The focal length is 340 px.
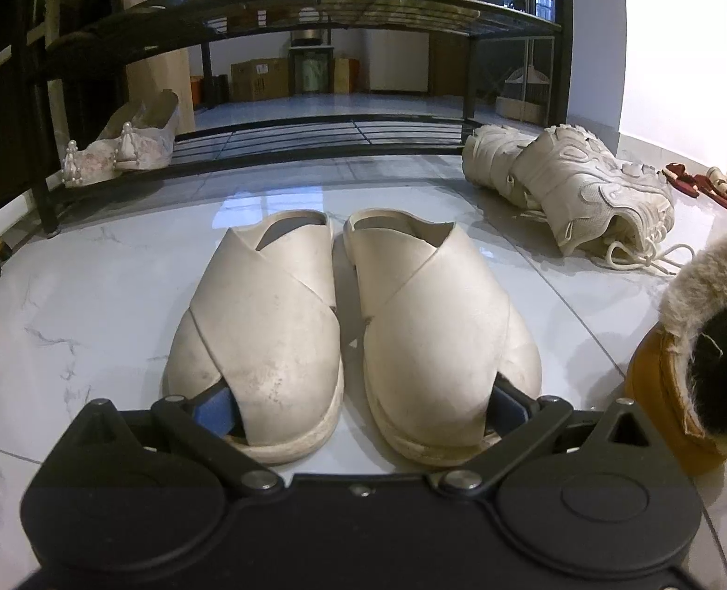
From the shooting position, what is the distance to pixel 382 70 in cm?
224.4

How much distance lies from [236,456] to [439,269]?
10.5 cm

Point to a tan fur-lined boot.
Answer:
(676,363)

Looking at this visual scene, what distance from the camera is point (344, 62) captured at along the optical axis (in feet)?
7.92

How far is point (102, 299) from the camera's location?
0.24 m

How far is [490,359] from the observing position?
0.392 feet

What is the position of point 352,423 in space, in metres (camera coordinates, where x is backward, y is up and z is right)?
(-0.159, -0.062, -0.005)

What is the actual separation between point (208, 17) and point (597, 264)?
52.3 cm

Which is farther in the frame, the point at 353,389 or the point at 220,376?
the point at 353,389

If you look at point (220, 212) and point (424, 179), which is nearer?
point (220, 212)

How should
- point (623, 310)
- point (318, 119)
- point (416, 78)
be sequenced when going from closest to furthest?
point (623, 310) < point (318, 119) < point (416, 78)

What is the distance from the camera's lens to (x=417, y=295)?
136 millimetres

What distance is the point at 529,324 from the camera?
0.22 meters

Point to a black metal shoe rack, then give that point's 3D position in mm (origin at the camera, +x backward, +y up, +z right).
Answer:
(313, 135), at (-722, 359, -112)

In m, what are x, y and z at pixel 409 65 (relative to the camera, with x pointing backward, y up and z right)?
(-2.219, 1.747, 0.350)

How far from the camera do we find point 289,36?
7.542 ft

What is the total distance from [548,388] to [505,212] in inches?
10.01

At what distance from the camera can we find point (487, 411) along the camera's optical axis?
11.2cm

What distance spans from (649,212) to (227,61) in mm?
3045
